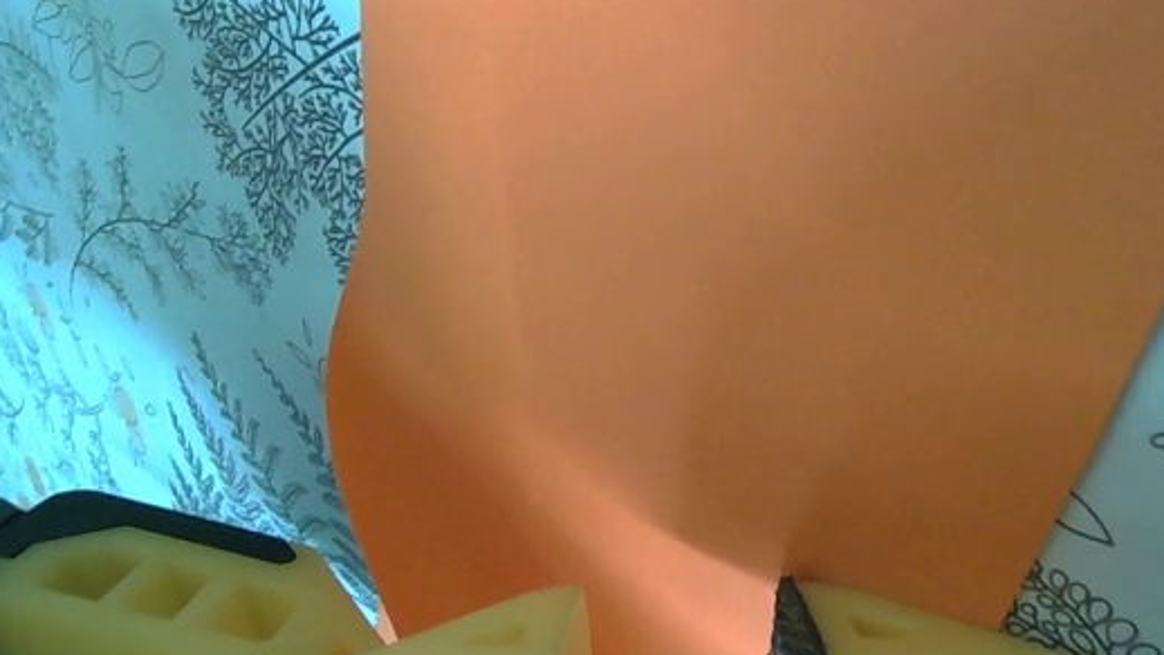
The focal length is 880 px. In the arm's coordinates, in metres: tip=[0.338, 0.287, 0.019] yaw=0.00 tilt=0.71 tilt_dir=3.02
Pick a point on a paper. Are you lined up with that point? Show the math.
Paper: at (808, 86)
Spot straight below the gripper: (728, 589)
Error right in the image ≈ 0.008 m
Error up in the image ≈ 0.056 m
Image right, in the arm's axes = (cos(yaw), sin(yaw)) = (cos(0.00), sin(0.00)) = (1.000, 0.000)
Image up, in the arm's axes = (-sin(yaw), cos(yaw)) = (0.000, 1.000)
Move = error right · image right + error up · image up = 0.008 · (1.000, 0.000) + 0.056 · (0.000, 1.000) = (0.008, 0.056) m
Goal = tip + move = (0.338, 0.287) + (0.008, 0.056) = (0.346, 0.343) m
Length of the move = √(0.008² + 0.056²) = 0.057 m
Lined up (within 0.02 m)? 0.057 ≥ 0.02, so no
